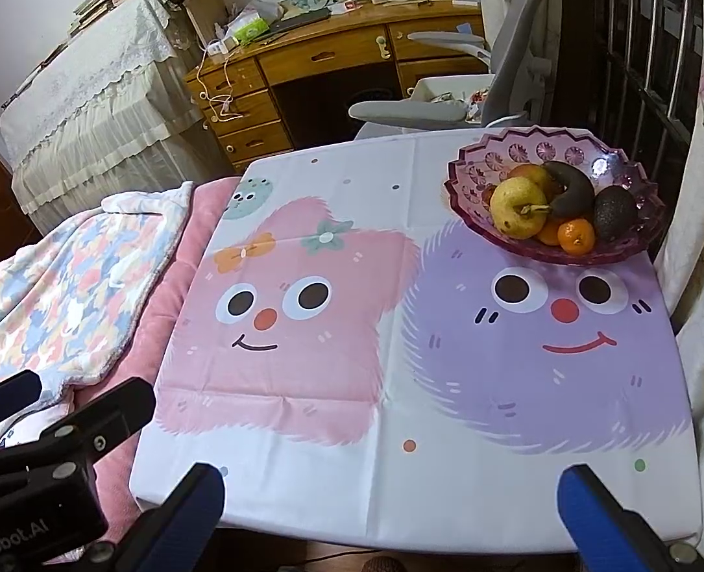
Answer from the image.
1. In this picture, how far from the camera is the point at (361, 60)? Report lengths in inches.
Approximately 49.7 in.
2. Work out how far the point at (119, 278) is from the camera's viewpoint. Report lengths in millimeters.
It's roughly 915 mm from the lens.
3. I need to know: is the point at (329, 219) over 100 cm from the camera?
no
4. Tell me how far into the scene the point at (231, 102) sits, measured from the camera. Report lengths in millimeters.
It's about 1458 mm away.
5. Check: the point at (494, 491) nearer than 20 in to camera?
yes
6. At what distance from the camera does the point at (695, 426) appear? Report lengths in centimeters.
27.2 cm or so.
